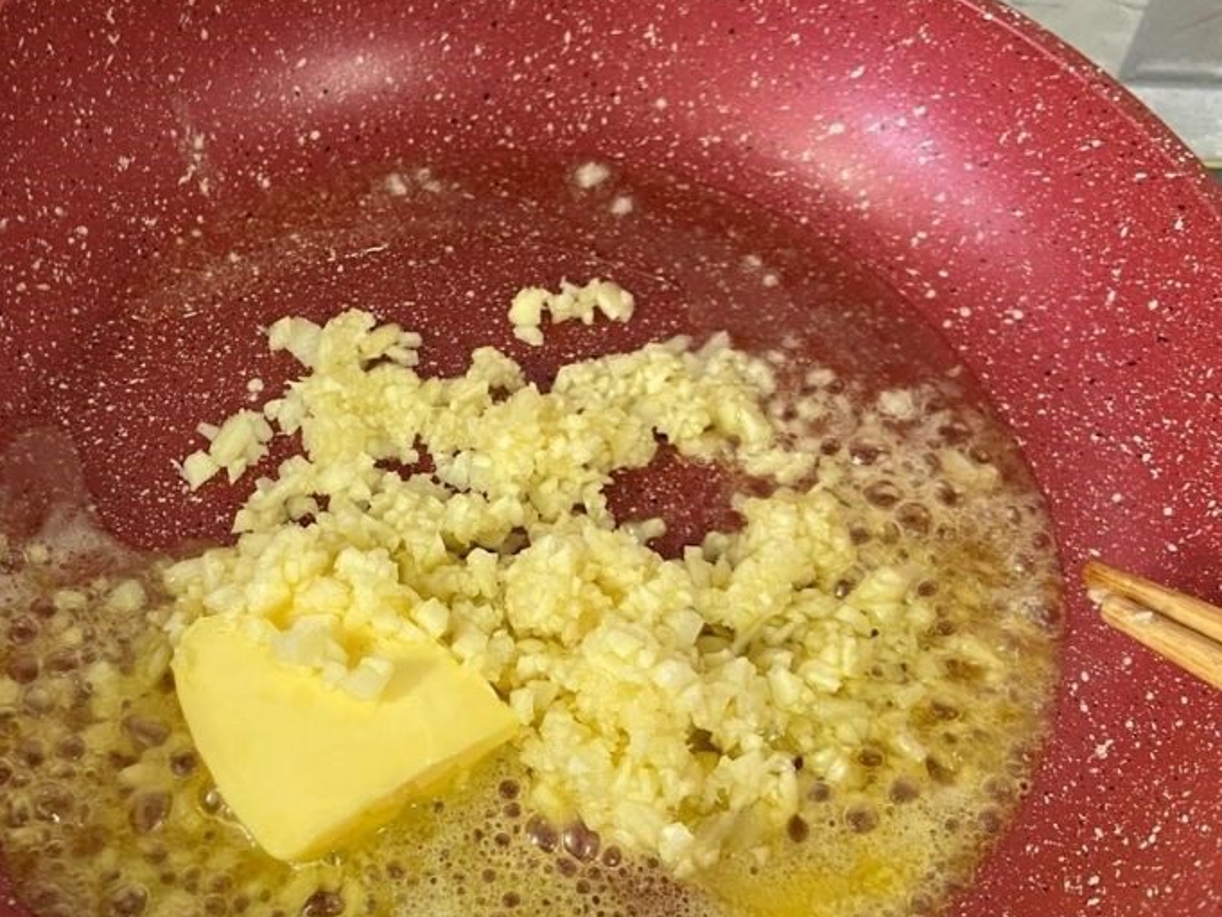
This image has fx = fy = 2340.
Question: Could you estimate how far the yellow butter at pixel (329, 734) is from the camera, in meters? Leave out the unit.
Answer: 0.434

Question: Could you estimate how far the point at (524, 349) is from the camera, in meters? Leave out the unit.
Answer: 0.509

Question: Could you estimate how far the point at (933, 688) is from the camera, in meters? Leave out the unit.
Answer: 0.462

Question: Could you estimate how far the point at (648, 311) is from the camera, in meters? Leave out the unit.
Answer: 0.514

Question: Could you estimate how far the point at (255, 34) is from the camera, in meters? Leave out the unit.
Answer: 0.522

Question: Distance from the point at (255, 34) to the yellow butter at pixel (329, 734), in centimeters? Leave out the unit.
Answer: 17.5

